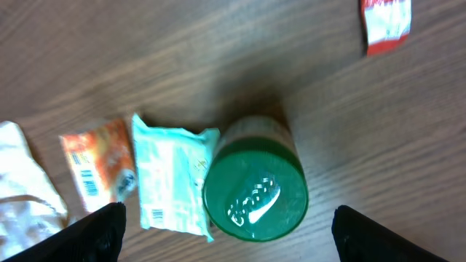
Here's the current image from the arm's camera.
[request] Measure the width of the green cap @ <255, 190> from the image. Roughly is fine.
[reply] 0.06 meters.
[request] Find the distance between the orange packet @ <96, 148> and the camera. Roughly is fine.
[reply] 0.19 meters.
